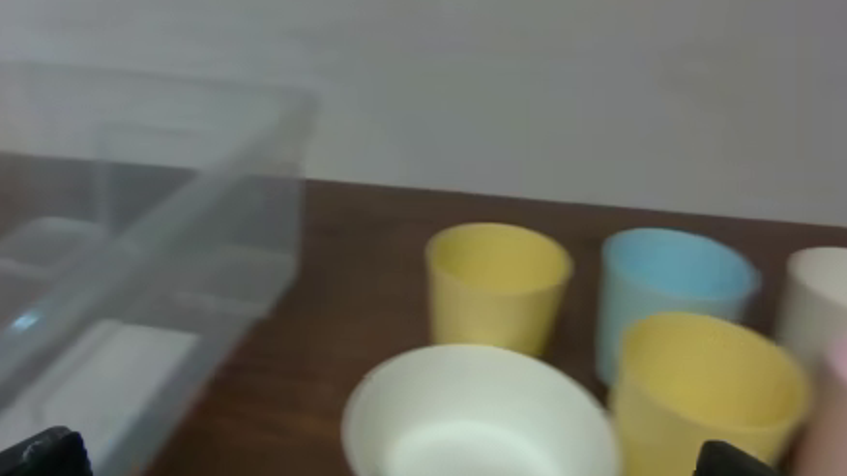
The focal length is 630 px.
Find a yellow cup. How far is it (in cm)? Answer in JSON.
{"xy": [499, 267], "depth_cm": 37.9}
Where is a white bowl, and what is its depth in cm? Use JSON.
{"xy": [478, 434], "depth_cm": 33.3}
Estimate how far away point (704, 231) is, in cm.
55.2
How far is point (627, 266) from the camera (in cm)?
37.0
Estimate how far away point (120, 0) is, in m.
0.578
